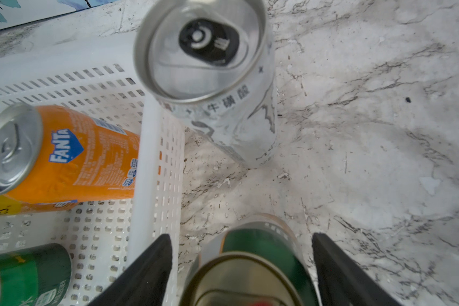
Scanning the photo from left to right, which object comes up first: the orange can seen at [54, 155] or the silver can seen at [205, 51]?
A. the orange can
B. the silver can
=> A. the orange can
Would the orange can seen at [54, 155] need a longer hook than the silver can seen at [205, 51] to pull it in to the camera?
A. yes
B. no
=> A. yes
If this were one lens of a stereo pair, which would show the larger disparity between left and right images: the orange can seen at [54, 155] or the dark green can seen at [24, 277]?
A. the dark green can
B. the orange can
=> B. the orange can
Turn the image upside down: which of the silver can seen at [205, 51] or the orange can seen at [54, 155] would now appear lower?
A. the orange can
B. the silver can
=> B. the silver can
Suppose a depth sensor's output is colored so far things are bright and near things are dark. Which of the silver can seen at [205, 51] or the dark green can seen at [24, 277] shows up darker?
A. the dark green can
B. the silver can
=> B. the silver can
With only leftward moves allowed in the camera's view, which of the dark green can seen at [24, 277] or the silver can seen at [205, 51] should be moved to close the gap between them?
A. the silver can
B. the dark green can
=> A. the silver can
